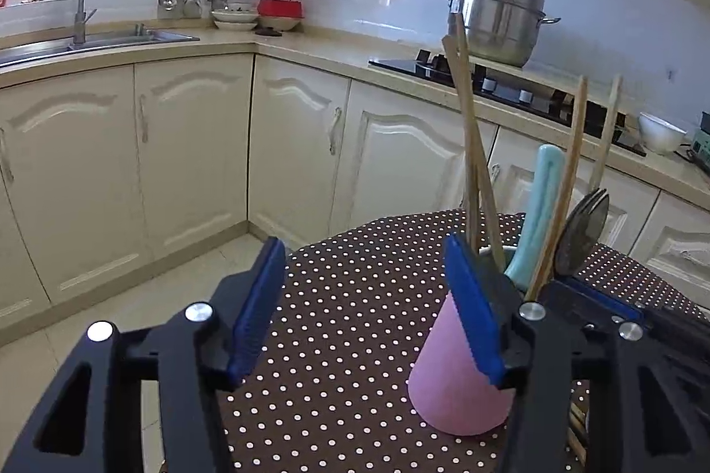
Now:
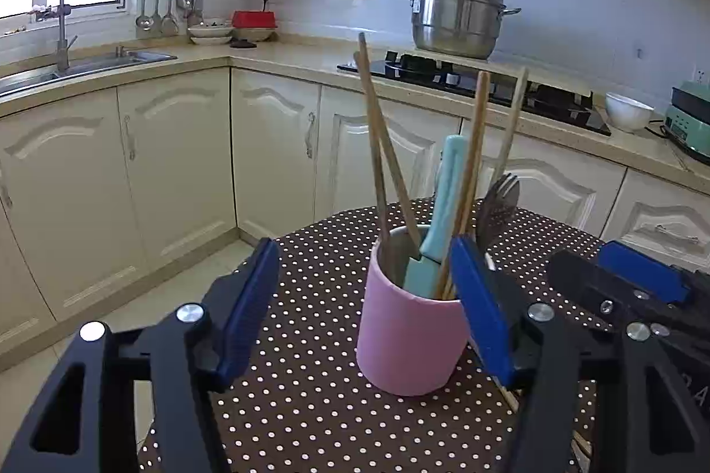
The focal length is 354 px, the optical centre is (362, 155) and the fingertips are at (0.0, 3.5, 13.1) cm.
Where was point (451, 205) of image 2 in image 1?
[543, 227]
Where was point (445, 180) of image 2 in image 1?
[538, 198]
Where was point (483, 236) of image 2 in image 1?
[575, 260]
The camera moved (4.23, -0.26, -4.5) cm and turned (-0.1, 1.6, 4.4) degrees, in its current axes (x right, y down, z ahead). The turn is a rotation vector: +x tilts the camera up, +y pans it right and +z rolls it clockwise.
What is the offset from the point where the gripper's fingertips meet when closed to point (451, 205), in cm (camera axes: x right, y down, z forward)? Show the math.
Match in image 1: (543, 227)
Lens distortion: too large to triangulate
Depth ≈ 21.4 cm
Right of the camera ≈ 5.6 cm
Down from the camera ≈ 3.2 cm
From the fingertips = (right, down, depth) − fingertips = (5.6, 3.2, 21.4) − (0.0, 3.5, 13.1) = (5.6, -0.3, 8.3) cm
Would closing now pinch that exact spot? no
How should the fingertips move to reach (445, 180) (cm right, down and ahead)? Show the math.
Match in image 1: (538, 198)
Lens distortion: too large to triangulate
Depth ≈ 22.1 cm
Right of the camera = (x − centre x) × depth / focal length = (445 − 362) × 22.1 / 354 = 5.2 cm
Down from the camera = (y − centre y) × depth / focal length = (180 − 155) × 22.1 / 354 = 1.6 cm
From the fingertips = (right, down, depth) − fingertips = (5.2, 1.6, 22.1) − (0.0, 3.5, 13.1) = (5.2, -1.9, 9.0) cm
Would closing now pinch that exact spot? no
